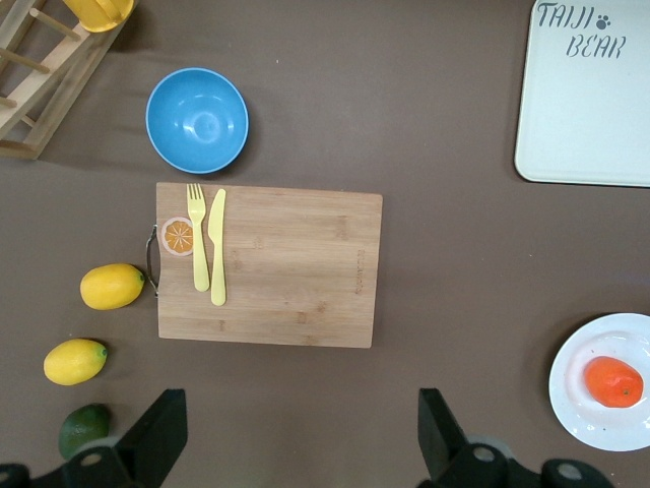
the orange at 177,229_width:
45 mm
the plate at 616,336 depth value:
625 mm
